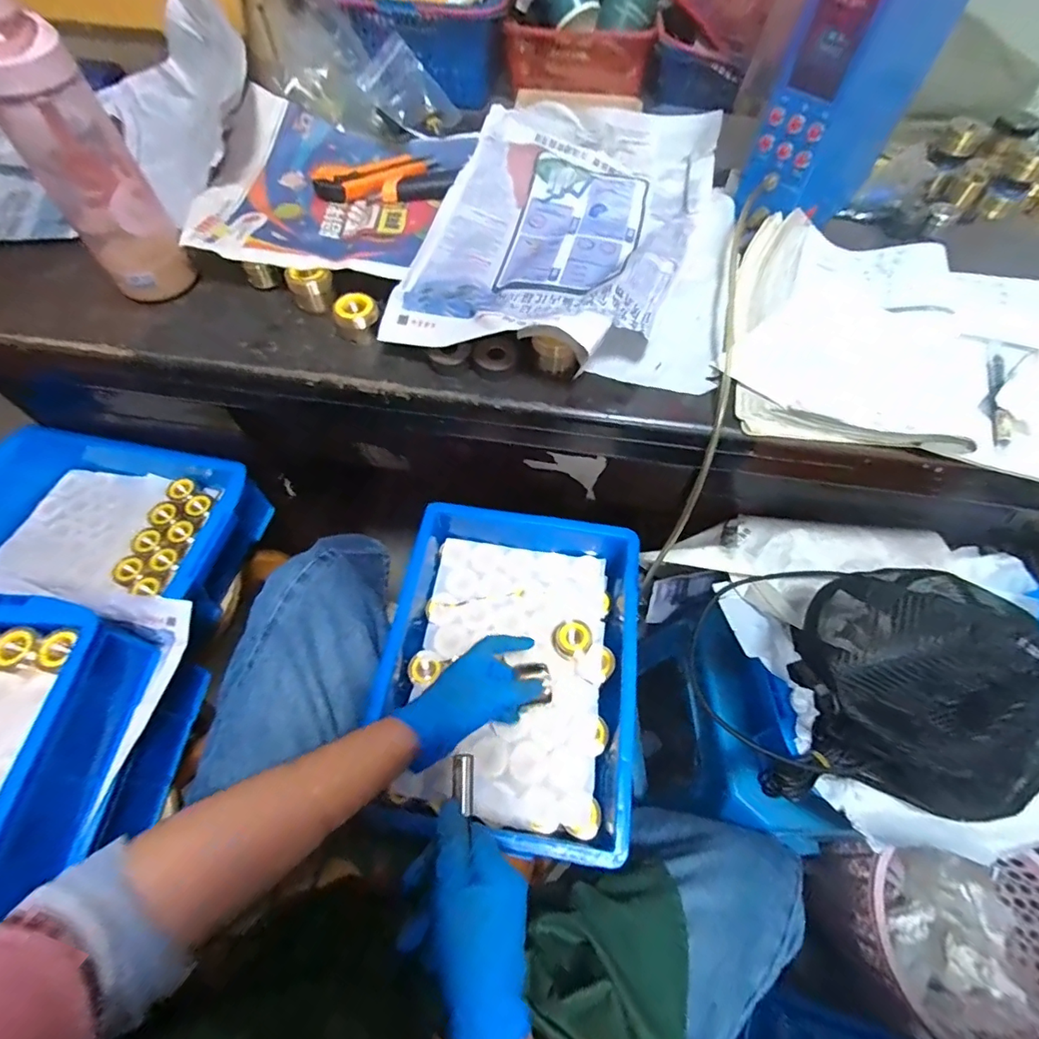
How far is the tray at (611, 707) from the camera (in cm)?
54.9
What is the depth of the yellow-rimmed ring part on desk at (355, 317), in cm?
45.8
